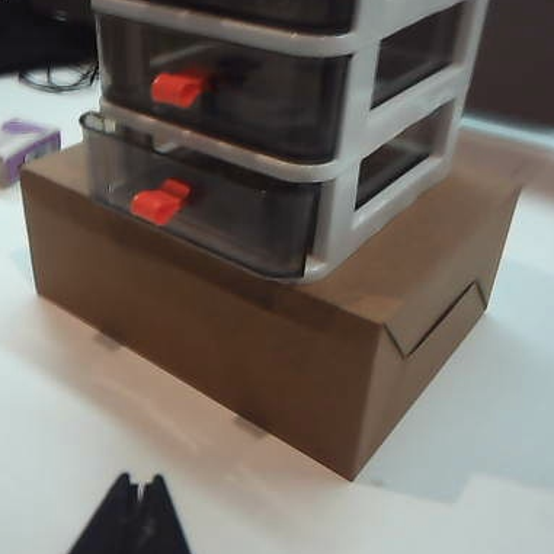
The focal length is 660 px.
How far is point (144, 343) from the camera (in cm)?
37.1
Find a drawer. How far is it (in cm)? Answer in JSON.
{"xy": [272, 102], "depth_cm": 25.2}
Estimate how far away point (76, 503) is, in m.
0.30
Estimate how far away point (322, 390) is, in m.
0.29
